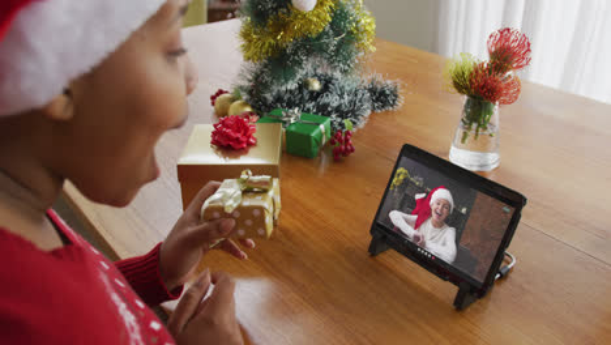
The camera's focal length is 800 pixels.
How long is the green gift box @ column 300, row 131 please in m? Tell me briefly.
Maybe 0.13m.
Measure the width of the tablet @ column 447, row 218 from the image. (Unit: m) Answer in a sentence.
It's about 0.23m across.
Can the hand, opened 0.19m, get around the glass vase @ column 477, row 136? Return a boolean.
True
